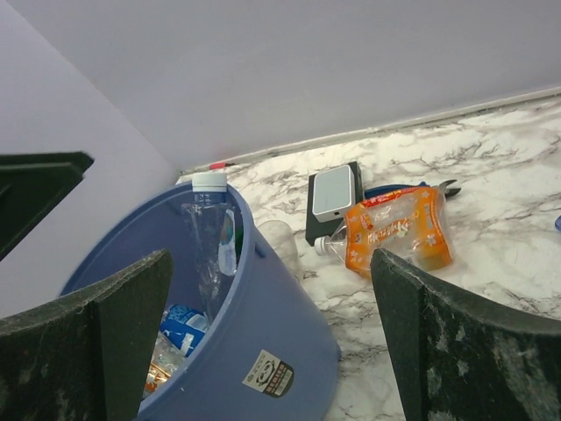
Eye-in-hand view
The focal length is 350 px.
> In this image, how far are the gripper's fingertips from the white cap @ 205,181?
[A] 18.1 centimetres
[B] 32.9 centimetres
[A]
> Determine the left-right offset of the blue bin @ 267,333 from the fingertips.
0.7 centimetres to the left
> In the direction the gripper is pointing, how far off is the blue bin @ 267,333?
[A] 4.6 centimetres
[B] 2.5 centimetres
[B]
